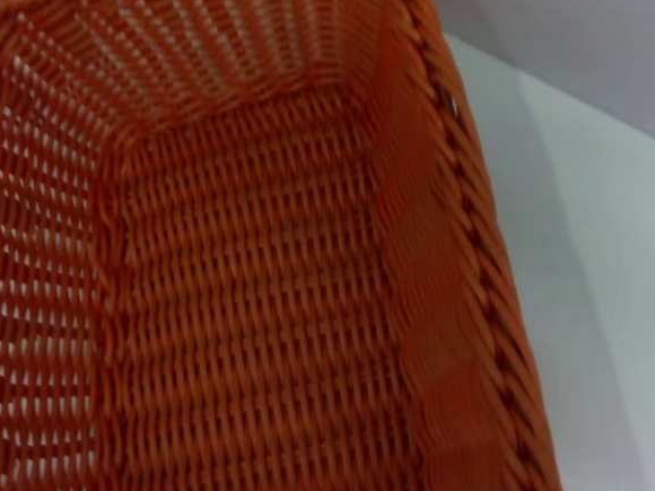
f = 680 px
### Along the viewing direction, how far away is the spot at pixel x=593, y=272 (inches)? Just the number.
12.6

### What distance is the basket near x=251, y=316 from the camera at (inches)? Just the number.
13.6

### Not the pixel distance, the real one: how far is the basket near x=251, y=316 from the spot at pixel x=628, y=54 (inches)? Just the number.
8.3

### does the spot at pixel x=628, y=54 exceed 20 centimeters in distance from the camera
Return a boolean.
true

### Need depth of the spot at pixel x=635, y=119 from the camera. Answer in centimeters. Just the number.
33.2

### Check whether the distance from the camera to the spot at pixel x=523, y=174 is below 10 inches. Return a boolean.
false

